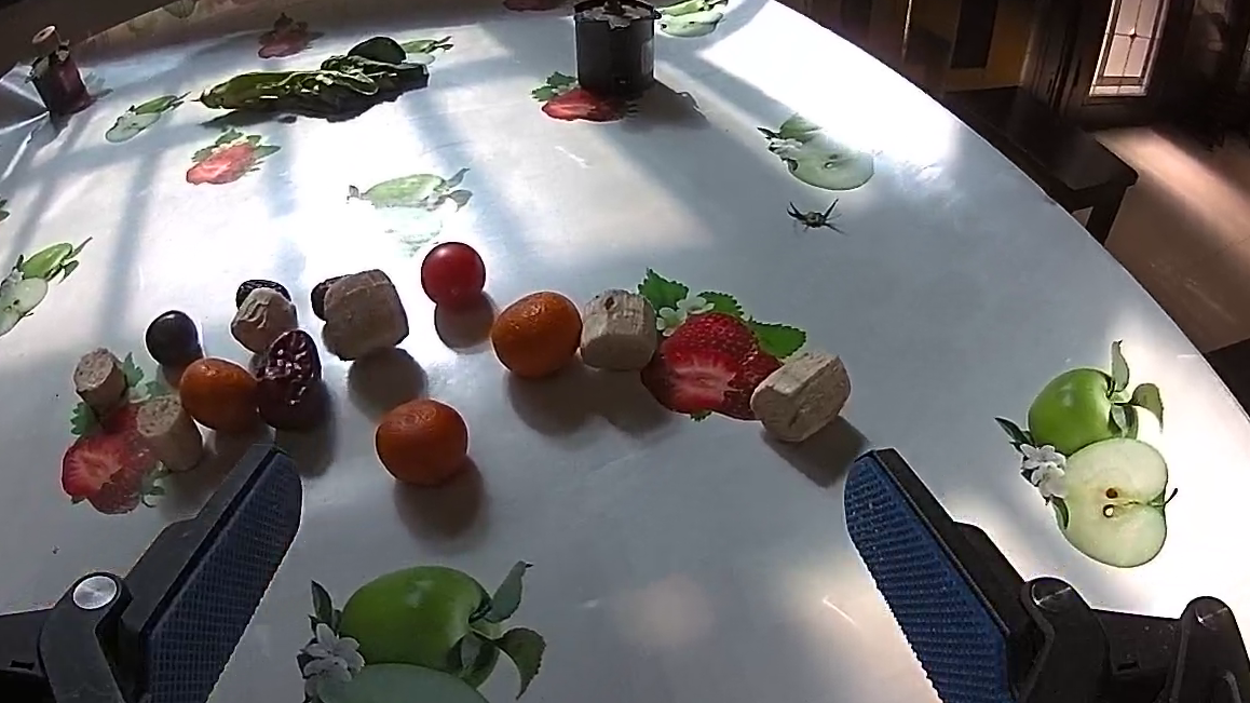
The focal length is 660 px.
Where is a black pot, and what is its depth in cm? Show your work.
Location: (615, 43)
Endpoints: (573, 30), (656, 37)
Apparent size = sqrt((656 - 573)^2 + (37 - 30)^2) = 83 px
Actual size ≈ 6.0 cm
Depth = focal length * actual size / apparent size = 660 * 6.0 / 83 = 47.7 cm
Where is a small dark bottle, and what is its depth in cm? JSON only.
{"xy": [59, 76], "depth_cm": 56.3}
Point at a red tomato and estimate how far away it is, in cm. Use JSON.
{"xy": [453, 273], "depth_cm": 28.7}
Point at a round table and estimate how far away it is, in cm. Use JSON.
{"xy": [691, 594], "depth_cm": 18.8}
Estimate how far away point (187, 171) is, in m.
0.427
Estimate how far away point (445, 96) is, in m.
0.486
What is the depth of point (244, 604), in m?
0.083
